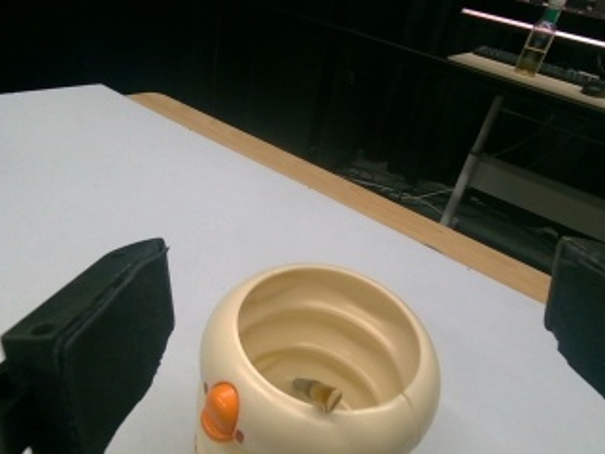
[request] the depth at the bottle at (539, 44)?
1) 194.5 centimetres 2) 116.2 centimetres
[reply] 2
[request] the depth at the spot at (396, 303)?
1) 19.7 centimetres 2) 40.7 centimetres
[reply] 1
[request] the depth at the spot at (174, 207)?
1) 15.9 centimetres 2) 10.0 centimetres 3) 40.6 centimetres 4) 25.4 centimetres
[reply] 3
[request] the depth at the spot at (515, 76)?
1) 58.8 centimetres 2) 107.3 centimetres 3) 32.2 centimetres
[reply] 2
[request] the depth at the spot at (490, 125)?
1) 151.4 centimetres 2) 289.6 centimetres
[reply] 1
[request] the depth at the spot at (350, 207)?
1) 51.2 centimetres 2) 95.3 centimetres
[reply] 1
